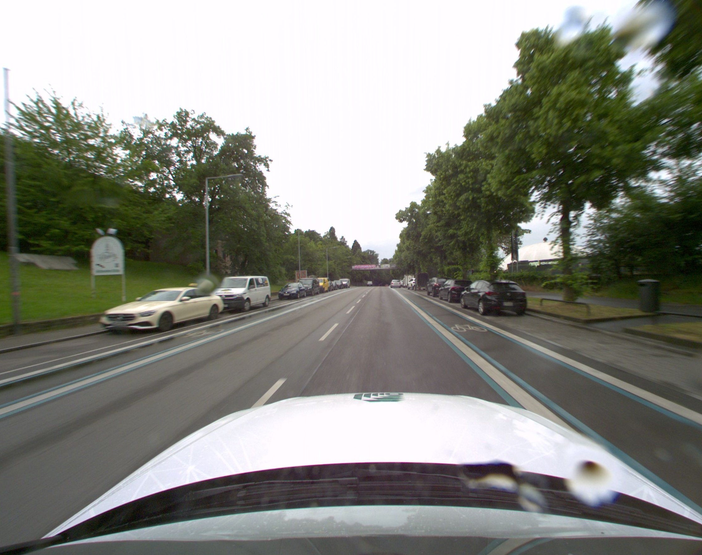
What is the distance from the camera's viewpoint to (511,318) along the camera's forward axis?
10.5 m

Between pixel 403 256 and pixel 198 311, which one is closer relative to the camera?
pixel 198 311

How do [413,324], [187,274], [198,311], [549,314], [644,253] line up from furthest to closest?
[187,274] → [644,253] → [198,311] → [549,314] → [413,324]

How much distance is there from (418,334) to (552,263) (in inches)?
283

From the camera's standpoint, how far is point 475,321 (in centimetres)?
1006

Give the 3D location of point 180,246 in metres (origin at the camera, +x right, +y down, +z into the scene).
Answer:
(-20.04, -3.67, 38.01)

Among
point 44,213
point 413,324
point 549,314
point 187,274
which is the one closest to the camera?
point 413,324

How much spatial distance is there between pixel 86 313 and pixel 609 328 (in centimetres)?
1776

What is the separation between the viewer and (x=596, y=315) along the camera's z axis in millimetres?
8999

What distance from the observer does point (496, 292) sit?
11632 mm

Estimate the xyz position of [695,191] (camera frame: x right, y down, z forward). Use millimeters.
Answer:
(14041, -3435, 11250)

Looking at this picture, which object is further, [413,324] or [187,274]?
[187,274]

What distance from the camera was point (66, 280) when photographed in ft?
63.5

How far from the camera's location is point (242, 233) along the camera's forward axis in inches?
1616

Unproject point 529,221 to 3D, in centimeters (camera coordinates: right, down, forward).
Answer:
(1097, -340, 1776)

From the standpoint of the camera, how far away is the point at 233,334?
367 inches

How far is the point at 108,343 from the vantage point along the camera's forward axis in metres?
9.07

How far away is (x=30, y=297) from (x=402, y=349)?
17006 mm

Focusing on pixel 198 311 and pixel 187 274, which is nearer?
pixel 198 311

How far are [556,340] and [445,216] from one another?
21.1m

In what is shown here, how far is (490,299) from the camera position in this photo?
11641mm

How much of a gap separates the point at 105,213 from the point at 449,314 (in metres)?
26.1

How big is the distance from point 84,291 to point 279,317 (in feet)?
40.0
